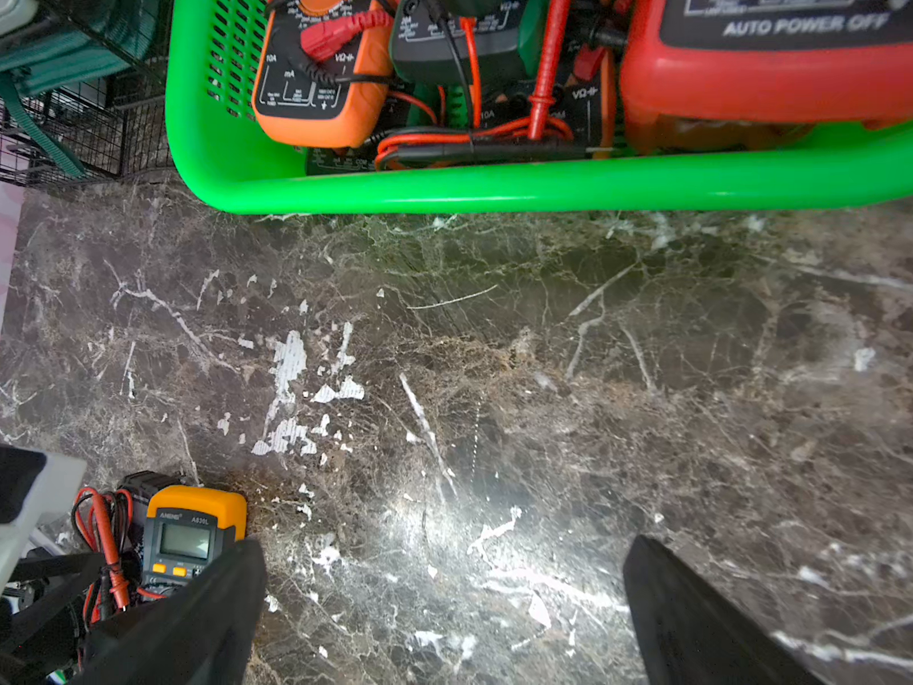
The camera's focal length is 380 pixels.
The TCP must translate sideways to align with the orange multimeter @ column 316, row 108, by 69 millimeters to the left.
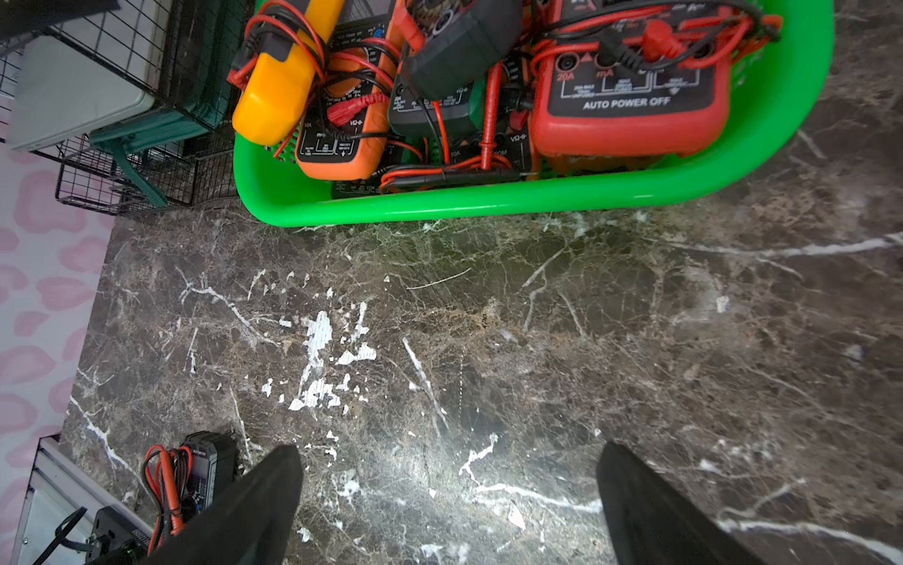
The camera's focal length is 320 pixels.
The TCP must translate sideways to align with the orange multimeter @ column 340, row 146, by 86 millimeters to the left.
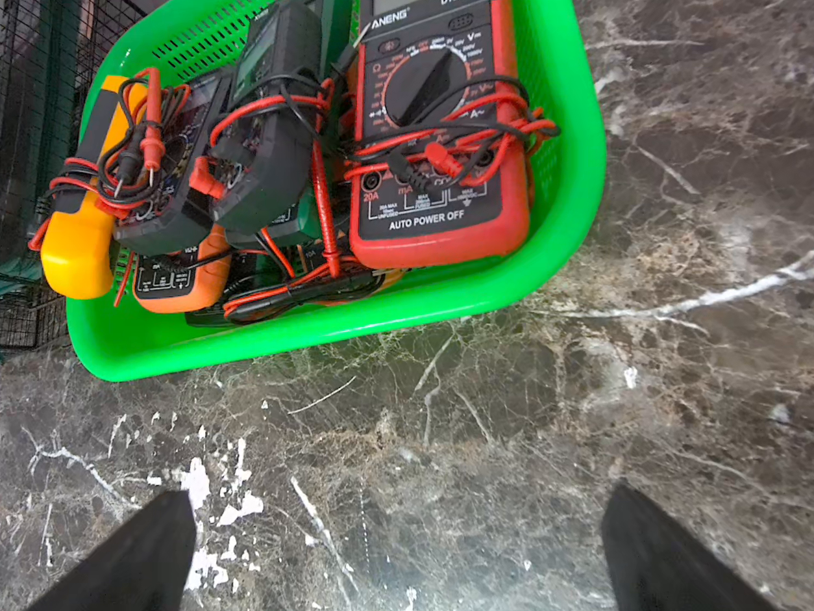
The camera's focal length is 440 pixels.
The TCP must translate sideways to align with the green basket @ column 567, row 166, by 75 millimeters to the right.
